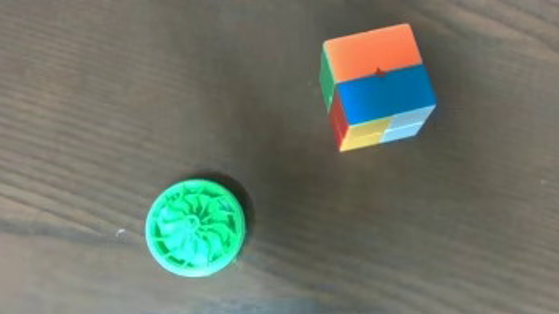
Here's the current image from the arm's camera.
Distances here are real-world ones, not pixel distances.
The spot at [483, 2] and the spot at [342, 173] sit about 0.152 m from each other.
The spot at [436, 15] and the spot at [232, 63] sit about 0.136 m from each other.
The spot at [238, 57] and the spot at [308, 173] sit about 0.085 m from each other.
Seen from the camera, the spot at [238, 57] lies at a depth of 0.333 m.
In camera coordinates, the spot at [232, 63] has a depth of 0.332 m.
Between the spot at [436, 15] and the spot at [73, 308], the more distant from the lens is the spot at [436, 15].
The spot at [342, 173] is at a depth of 0.312 m.
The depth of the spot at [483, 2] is 0.342 m.
